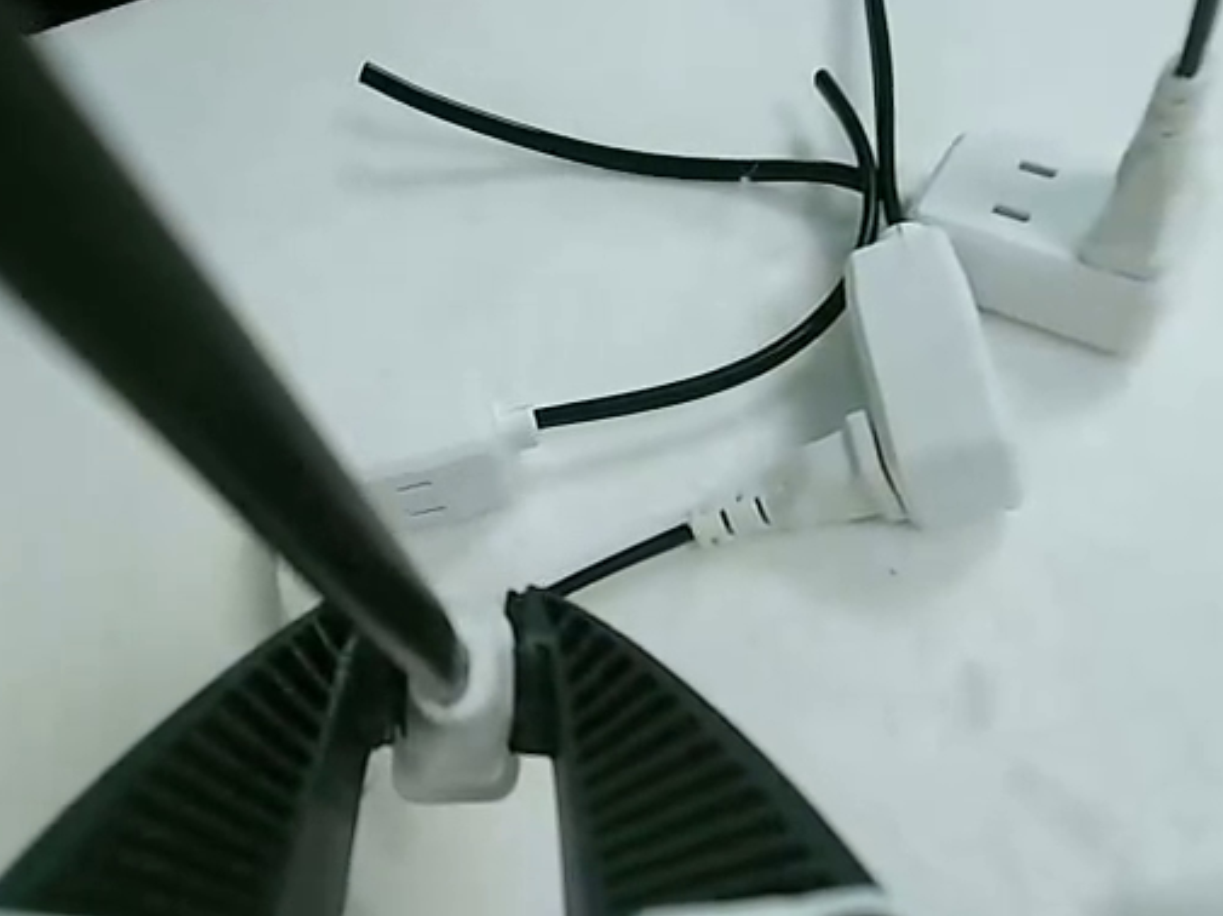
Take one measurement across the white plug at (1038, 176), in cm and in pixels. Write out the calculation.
Physical span ≈ 4.8 cm
Edge pixels: (951, 147), (1188, 226)
Apparent span = sqrt((1188 - 951)^2 + (226 - 147)^2) = 250 px
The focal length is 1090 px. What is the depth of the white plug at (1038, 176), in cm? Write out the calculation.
Distance from the camera = focal length * physical span / apparent span = 1090 * 4.8 / 250 = 20.9 cm
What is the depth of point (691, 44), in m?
0.28
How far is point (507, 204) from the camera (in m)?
0.27
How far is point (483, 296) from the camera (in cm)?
25.7
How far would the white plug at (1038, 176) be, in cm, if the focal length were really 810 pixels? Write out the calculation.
Distance from the camera = focal length * physical span / apparent span = 810 * 4.8 / 250 = 15.6 cm
